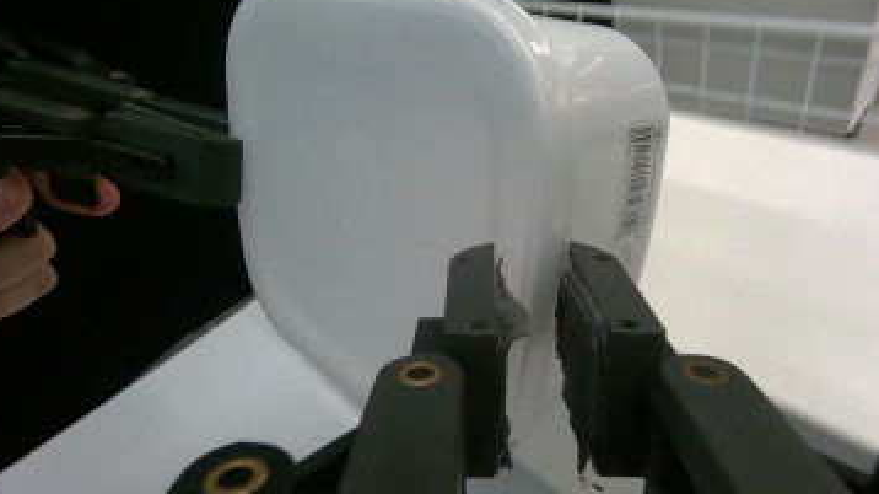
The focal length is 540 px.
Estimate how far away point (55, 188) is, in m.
0.20
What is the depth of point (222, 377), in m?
0.49
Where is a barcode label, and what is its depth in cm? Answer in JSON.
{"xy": [644, 136], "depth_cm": 13.2}
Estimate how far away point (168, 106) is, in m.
0.19
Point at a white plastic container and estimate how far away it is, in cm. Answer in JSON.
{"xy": [445, 119], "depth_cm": 11.9}
